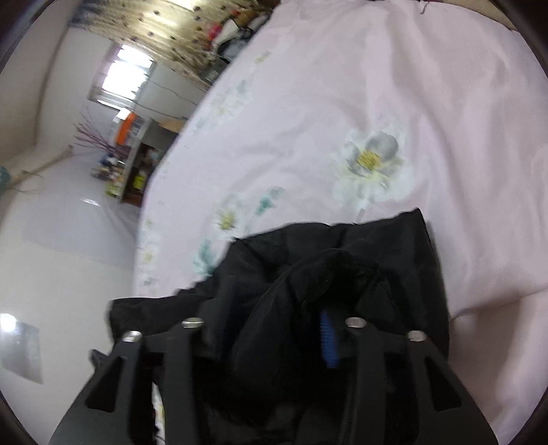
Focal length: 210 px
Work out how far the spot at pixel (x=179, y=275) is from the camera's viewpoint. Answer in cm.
50.6
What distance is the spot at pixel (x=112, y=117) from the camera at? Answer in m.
1.313
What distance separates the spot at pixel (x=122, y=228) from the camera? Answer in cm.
151.4
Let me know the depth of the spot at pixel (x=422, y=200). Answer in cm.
15.0
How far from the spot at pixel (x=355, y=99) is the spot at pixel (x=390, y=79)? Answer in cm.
6.0
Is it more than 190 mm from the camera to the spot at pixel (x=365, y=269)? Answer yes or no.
no
